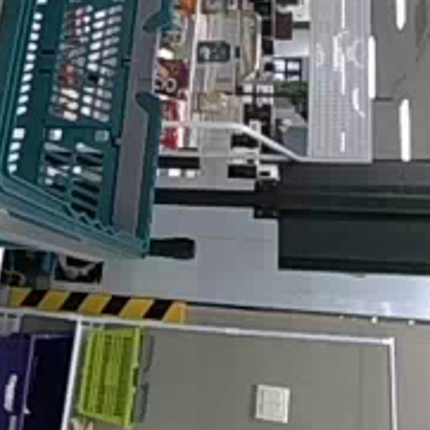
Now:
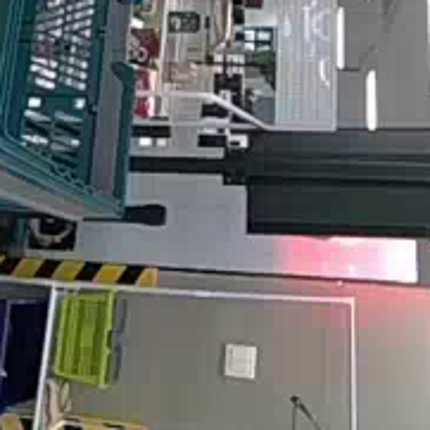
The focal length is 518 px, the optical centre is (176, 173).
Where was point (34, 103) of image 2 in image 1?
[54, 135]
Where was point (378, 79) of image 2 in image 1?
[412, 109]
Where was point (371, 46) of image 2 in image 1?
[404, 75]
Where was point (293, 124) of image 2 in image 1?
[326, 155]
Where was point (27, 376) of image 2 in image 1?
[50, 414]
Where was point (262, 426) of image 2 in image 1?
out of view
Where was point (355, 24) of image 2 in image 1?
[387, 54]
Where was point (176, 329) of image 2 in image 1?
[205, 367]
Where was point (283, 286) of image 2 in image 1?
[317, 324]
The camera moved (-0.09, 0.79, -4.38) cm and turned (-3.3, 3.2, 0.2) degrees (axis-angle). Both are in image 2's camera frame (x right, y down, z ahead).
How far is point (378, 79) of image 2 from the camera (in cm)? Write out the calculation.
Same point in image 1: (412, 109)
Lens distortion: small
Corrected for the turn = (412, 109) rotated by (3.3, -3.2, -0.2) degrees = (379, 80)
Shift in x = 379 - 378 = 1 px, too small to triangulate
Estimated depth ≈ 614.5 cm
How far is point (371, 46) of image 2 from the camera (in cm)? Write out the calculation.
Same point in image 1: (404, 75)
Lens distortion: small
Corrected for the turn = (404, 75) rotated by (3.3, -3.2, -0.2) degrees = (372, 46)
Shift in x = 372 - 371 = 1 px, too small to triangulate
Estimated depth ≈ 652.3 cm
